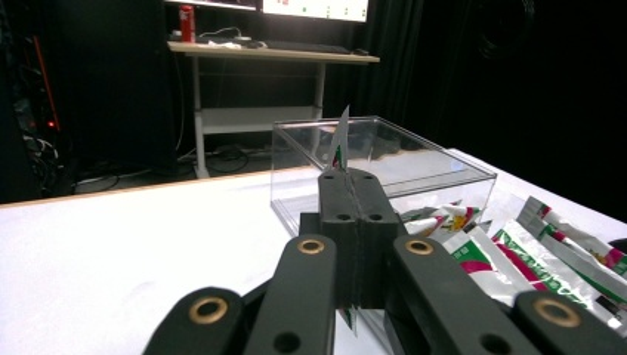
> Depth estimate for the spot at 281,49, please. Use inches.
59.8
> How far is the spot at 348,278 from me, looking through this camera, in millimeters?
82
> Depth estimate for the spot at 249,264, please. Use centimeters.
32.0
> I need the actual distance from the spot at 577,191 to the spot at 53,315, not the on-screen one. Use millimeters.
1446
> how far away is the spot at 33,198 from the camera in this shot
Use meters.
1.168
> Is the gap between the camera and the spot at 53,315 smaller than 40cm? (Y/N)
Y.
